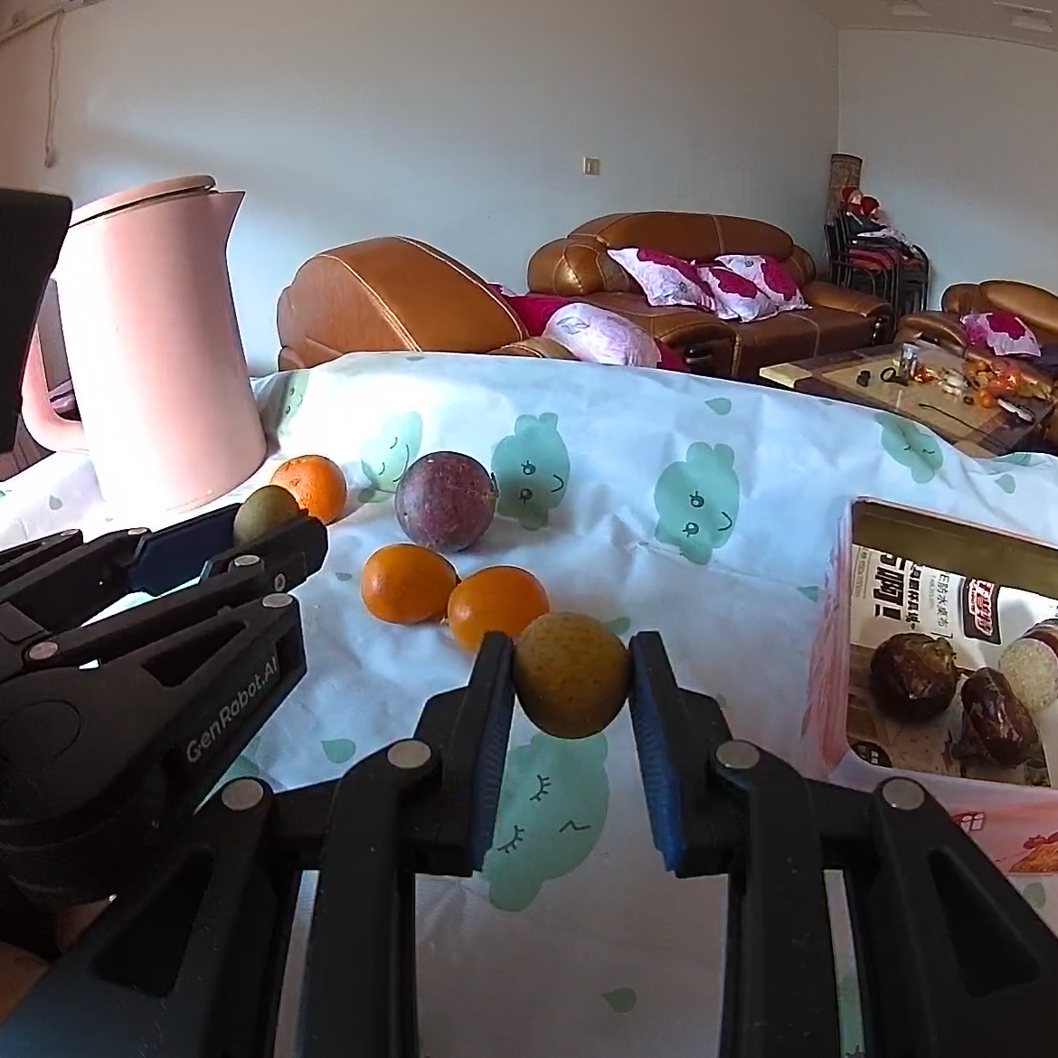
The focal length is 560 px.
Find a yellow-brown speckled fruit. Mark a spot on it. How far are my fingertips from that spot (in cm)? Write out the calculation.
Where the fingertips would meet: pixel (570, 658), depth ≈ 12.9 cm
Yellow-brown speckled fruit: pixel (571, 667), depth ≈ 10.8 cm
Ahead = object depth - fingertip depth = 10.8 - 12.9 = -2.1 cm
Right of the fingertips ≈ 0.0 cm
Down from the fingertips ≈ -0.4 cm
Straight-line distance = sqrt(ahead^2 + right^2 + down^2) = sqrt((-2.1)^2 + 0.0^2 + (-0.4)^2) = 2.1 cm
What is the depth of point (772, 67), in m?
2.77
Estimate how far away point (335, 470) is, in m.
0.29
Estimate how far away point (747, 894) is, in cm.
4.9
